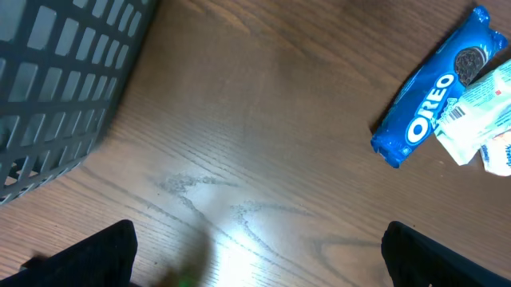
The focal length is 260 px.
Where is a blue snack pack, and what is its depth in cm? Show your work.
Pixel: (433, 88)
Edge pixels: (419, 70), (454, 102)
Span in the image = √((454 − 419)² + (102 − 70)²) = 47 px
Real span ≈ 5.3 cm
Depth = focal length × real span ÷ span in the image = 260 × 5.3 ÷ 47 = 29.3 cm
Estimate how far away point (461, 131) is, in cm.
30.0
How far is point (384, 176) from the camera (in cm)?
33.8
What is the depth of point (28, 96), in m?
0.17
